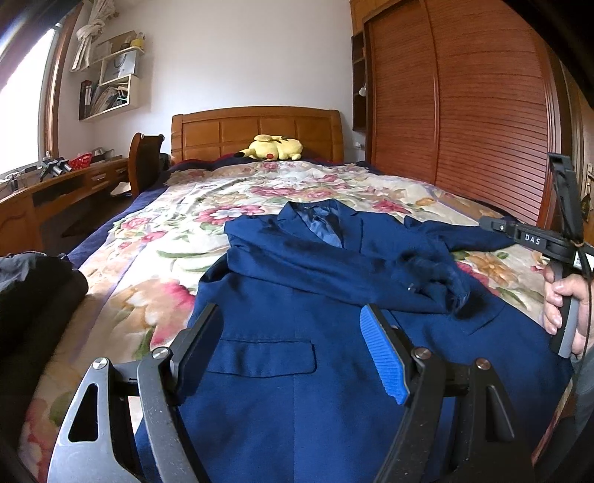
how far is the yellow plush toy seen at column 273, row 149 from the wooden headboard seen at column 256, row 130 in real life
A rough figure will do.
approx. 30 cm

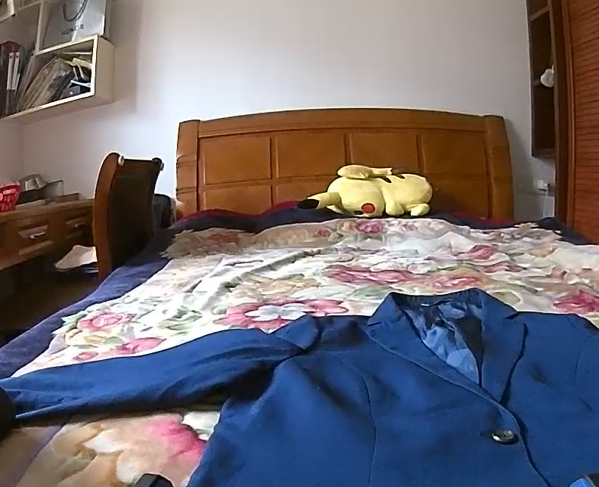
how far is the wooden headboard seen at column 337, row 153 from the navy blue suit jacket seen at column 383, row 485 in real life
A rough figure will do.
approx. 176 cm

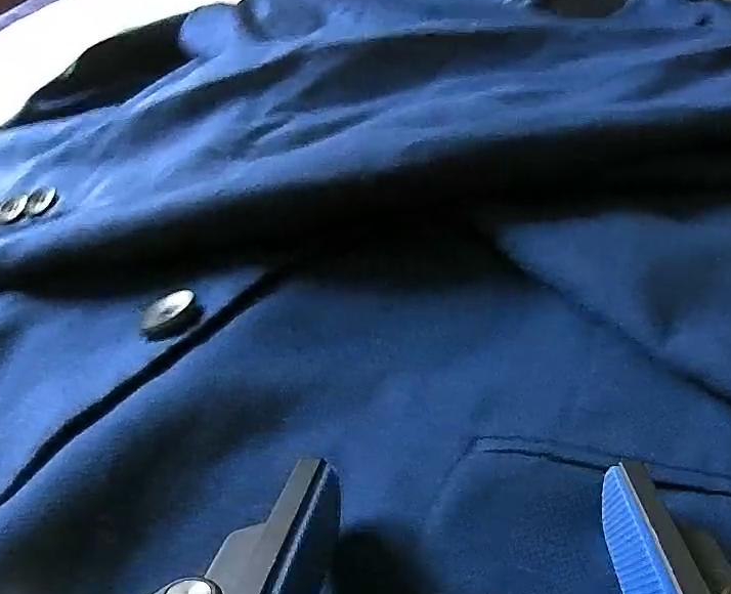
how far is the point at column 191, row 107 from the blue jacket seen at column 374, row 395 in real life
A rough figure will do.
approx. 14 cm

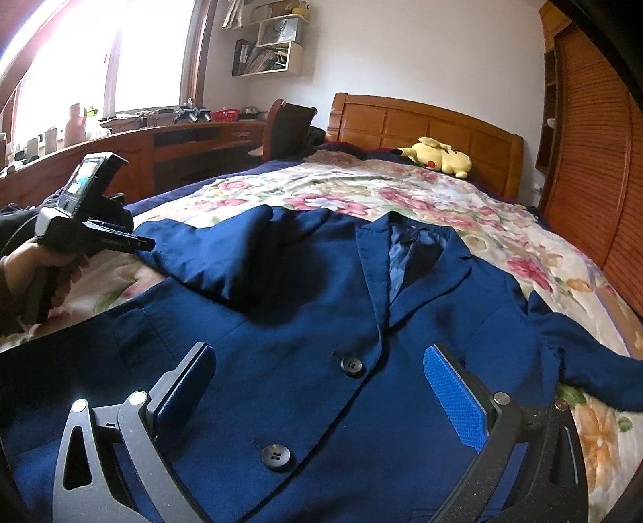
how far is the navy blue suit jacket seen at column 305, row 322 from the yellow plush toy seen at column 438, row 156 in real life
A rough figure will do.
approx. 143 cm

